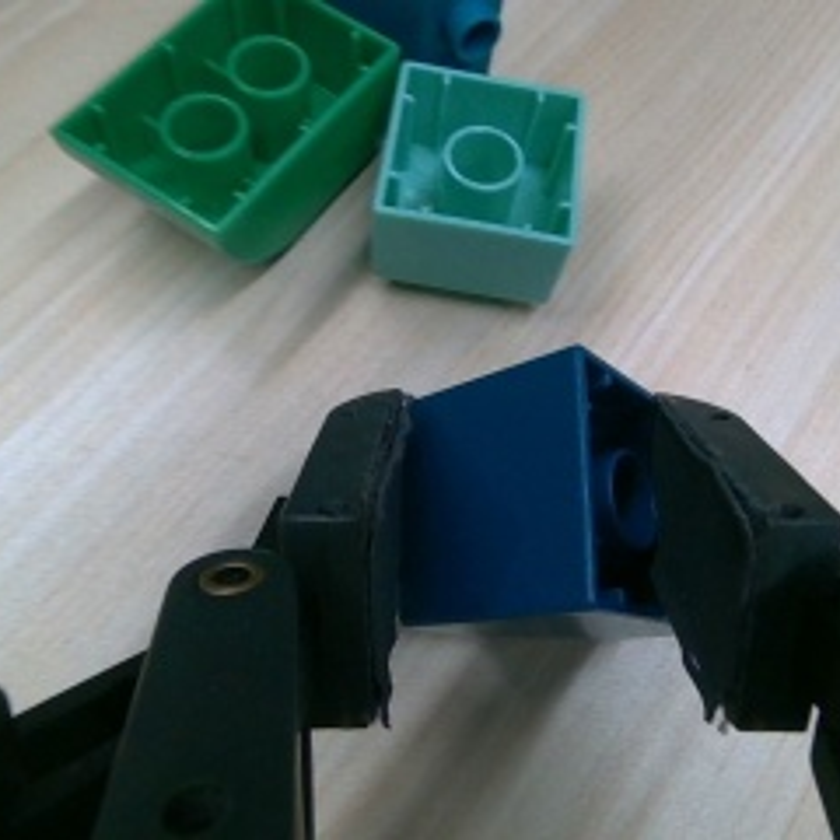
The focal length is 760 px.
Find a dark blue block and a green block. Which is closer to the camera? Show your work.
Dark blue block: at (554, 498), depth ≈ 8.7 cm
Green block: at (232, 127), depth ≈ 12.2 cm
Comparison: 8.7 < 12.2
Answer: dark blue block
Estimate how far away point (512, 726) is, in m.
0.112
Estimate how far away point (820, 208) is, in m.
0.157
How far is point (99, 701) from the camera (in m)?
0.067
